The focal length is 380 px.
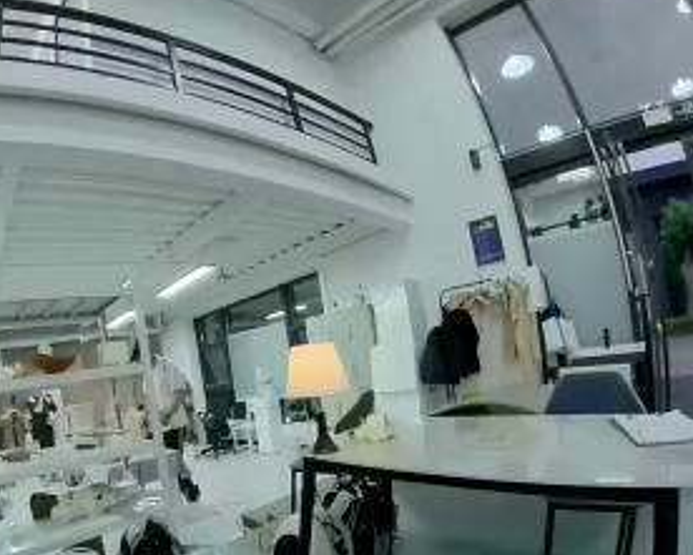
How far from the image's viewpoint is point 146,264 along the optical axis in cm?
426.4

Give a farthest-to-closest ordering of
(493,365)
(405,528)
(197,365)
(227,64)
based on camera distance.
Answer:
(197,365), (493,365), (227,64), (405,528)

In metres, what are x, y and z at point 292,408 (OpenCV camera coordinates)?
(-0.709, 1.872, 5.369)

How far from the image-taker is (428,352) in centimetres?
383.3

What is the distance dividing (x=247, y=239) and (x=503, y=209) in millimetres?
2727

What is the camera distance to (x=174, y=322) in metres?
5.62

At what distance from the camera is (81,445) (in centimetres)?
150.2

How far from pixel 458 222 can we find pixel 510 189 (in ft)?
2.04

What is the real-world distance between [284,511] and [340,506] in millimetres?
1474

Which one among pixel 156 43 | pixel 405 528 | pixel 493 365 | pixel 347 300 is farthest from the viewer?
pixel 347 300

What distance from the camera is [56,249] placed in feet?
9.99

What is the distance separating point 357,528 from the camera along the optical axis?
1479mm

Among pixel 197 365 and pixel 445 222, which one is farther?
pixel 197 365

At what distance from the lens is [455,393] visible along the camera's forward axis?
12.522 ft

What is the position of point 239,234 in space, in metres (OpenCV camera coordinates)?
(-1.171, -0.516, 4.347)

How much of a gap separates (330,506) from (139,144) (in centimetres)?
216.1

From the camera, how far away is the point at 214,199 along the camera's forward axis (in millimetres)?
3410

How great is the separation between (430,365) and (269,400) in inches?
97.47

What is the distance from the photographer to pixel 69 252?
3229 millimetres

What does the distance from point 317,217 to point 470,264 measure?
1.69m

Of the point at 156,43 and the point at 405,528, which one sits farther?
the point at 156,43

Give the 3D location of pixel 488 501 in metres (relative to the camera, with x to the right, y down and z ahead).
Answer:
(0.986, 1.302, 2.242)

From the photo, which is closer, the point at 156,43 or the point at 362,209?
the point at 156,43
